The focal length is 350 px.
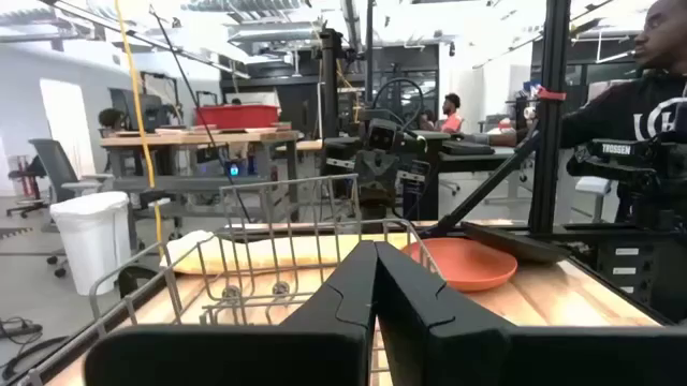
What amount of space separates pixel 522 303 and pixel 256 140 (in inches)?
84.66

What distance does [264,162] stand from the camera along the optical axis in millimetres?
2477

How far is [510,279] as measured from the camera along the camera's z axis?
23.15 inches

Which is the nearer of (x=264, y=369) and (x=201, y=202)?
(x=264, y=369)

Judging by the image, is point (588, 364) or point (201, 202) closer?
point (588, 364)

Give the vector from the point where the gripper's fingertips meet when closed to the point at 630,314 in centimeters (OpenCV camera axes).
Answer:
(38.0, 14.3, 36.3)

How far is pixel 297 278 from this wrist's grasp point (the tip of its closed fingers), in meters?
0.54

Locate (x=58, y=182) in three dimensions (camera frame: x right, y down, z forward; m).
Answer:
(-2.278, -0.110, 2.722)

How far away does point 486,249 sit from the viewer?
655mm

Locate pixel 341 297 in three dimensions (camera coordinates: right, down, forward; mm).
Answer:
(-1, 20, 68)

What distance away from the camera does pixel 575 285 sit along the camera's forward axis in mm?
556

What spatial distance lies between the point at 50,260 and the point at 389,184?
350.6 centimetres

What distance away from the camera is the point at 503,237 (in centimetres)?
62.7

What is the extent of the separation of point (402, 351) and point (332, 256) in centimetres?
60.4

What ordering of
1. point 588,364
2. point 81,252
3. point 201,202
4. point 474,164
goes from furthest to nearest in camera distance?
point 201,202, point 81,252, point 474,164, point 588,364

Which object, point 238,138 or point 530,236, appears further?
point 238,138

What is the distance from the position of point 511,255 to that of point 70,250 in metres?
2.75

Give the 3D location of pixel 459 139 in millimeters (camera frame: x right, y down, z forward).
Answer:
(477, -239, 1460)

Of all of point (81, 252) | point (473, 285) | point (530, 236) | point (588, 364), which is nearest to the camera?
point (588, 364)

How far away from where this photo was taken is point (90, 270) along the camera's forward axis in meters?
2.36

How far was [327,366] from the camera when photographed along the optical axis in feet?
0.12

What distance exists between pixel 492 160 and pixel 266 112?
1.97m

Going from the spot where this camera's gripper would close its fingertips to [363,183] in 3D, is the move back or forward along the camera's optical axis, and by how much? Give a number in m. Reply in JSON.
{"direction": "forward", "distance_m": 0.507}

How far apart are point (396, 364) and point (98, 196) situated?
297.9 cm

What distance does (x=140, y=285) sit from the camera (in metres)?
0.61

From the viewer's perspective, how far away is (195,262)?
2.104 ft

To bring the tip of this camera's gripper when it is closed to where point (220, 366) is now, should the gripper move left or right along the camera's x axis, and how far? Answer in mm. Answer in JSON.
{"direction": "left", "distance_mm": 23}
